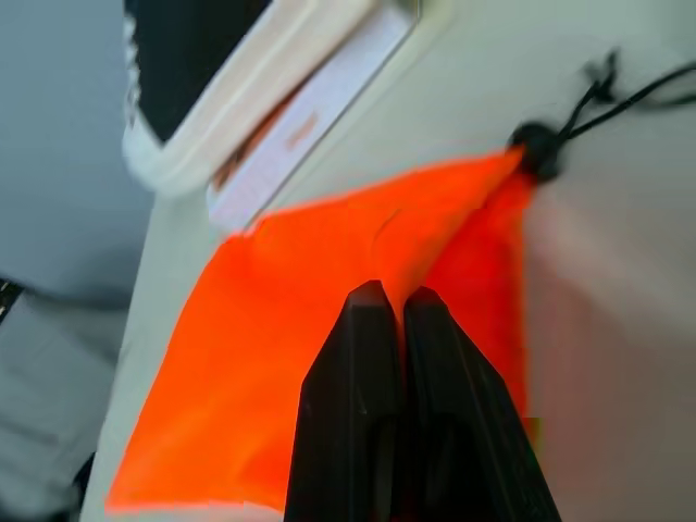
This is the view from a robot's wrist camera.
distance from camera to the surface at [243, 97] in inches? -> 10.7 inches
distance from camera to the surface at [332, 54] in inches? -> 10.0 inches
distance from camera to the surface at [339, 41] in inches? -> 9.6 inches
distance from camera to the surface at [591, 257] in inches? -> 4.8 inches
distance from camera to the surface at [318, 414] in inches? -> 2.4 inches
